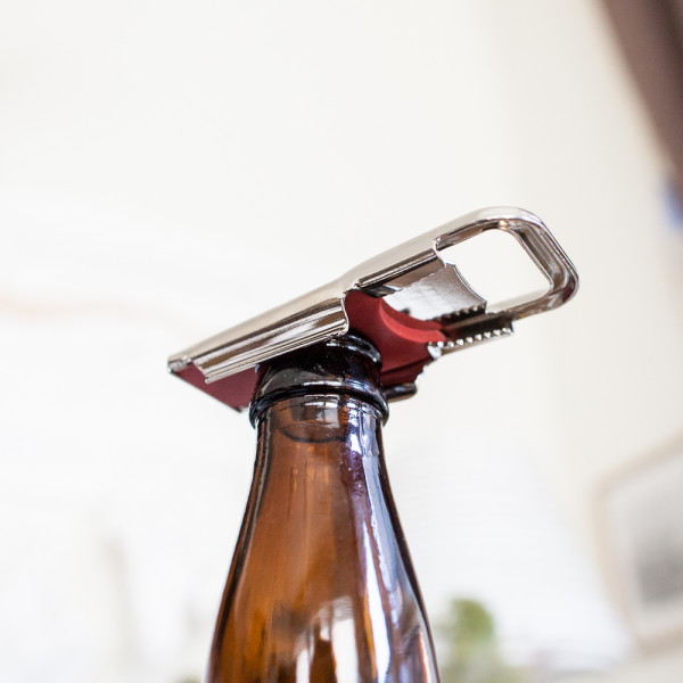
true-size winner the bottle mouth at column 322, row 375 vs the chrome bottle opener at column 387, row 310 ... chrome bottle opener
